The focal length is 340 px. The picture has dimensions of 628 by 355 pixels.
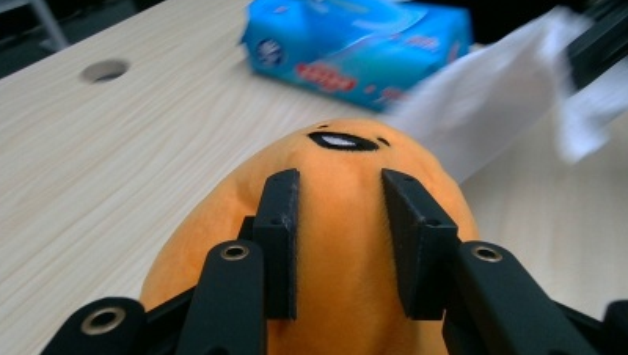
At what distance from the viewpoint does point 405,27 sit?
0.297 m

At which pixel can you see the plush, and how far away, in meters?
[346, 245], 0.088 meters

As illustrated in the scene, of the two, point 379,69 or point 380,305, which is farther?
point 379,69

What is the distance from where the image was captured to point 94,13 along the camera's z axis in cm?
205.1

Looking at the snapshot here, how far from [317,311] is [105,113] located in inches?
12.56

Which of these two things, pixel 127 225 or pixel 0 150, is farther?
pixel 0 150

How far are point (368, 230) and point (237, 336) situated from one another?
49mm

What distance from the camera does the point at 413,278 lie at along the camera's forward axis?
2.96 inches

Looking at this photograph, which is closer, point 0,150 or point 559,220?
point 559,220

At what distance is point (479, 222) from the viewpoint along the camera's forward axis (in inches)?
9.40

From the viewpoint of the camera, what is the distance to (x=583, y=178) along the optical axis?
0.268 meters

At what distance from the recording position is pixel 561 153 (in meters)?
0.288

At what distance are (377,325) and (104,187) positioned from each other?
248 millimetres

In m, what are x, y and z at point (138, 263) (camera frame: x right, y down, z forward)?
(-0.111, 0.054, 0.215)

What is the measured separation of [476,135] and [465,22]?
18.9 cm

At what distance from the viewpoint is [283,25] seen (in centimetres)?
31.1

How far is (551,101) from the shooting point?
164 mm

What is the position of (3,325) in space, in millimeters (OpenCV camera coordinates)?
(-174, 83, 188)
